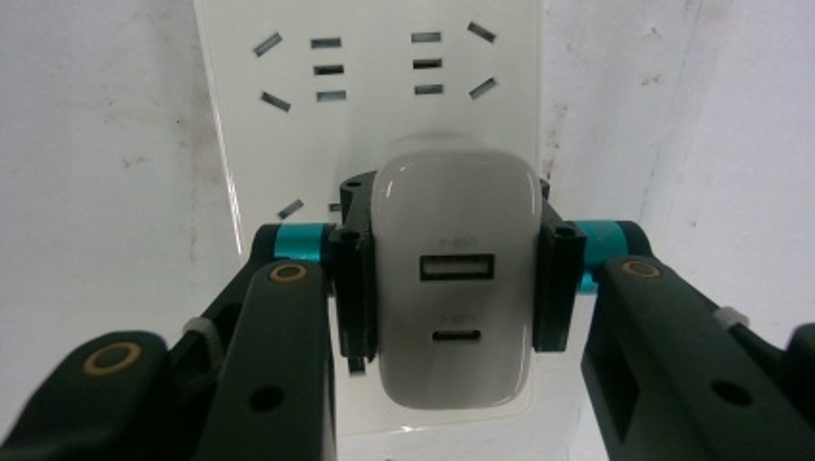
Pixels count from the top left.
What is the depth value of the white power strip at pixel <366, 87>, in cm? Around 11 cm.
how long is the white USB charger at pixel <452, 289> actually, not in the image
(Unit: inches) Around 2 in.
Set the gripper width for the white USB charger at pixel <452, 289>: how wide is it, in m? Around 0.03 m.
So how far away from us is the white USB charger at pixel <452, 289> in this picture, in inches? Around 3 in.
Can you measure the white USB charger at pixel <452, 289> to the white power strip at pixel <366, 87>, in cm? Around 6 cm.
